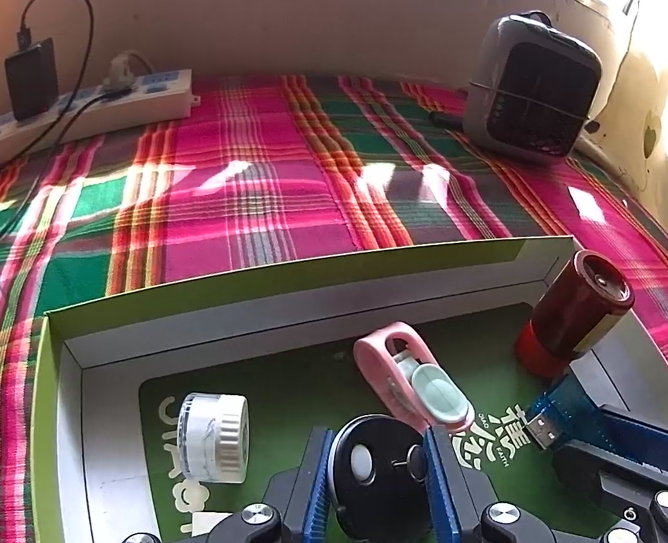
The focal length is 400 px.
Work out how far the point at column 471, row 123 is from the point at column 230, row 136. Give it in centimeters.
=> Approx. 20.4 centimeters
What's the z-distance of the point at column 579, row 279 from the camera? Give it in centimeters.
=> Approx. 12.6 centimeters
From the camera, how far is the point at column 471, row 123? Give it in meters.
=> Approx. 0.325 meters
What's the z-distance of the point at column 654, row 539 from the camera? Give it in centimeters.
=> Approx. 6.3 centimeters
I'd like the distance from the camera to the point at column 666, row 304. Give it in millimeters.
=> Approx. 224 millimeters
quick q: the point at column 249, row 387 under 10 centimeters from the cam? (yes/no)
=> No
